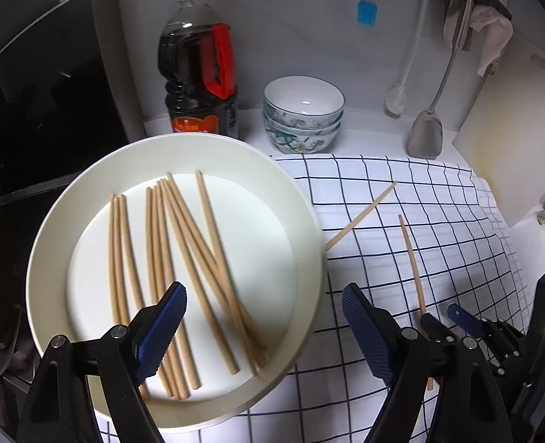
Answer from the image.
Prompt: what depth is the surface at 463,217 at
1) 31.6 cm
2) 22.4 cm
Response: 1

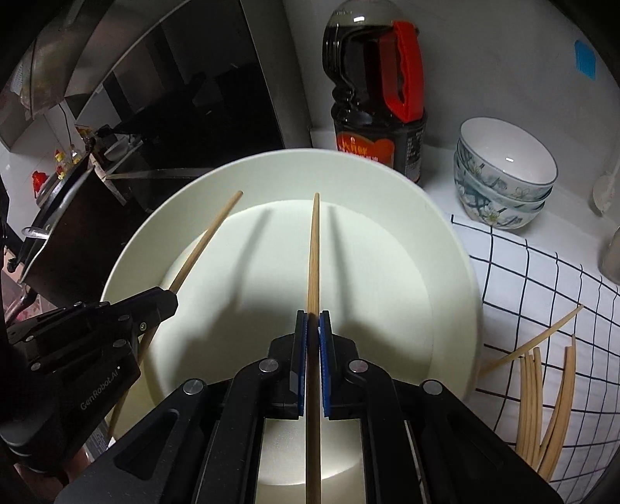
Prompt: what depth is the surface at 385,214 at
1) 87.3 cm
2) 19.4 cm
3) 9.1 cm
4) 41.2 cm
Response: 2

